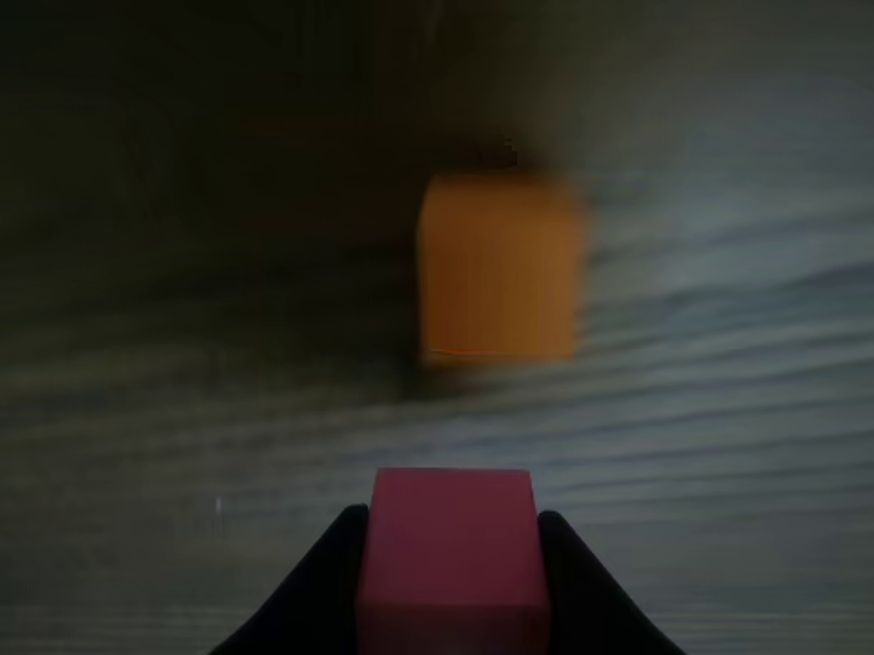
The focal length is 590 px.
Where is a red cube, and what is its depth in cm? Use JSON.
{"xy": [450, 599], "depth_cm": 7.5}
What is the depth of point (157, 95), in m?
0.111
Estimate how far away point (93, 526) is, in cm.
16.0
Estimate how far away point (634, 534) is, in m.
0.158
